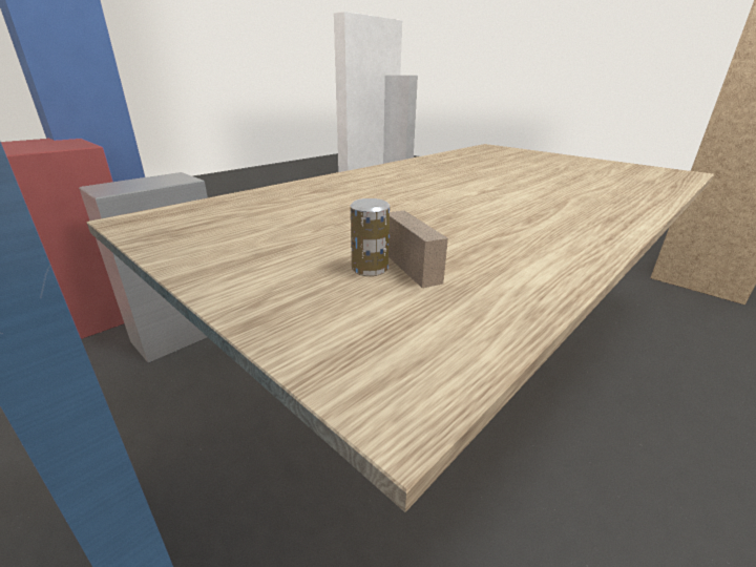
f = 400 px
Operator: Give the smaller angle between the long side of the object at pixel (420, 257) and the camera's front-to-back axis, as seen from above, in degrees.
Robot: ~23°
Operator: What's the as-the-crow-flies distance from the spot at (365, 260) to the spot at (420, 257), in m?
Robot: ~0.095 m
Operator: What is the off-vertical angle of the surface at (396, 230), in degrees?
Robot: ~0°
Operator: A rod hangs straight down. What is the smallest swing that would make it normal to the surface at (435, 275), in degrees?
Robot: ~90°
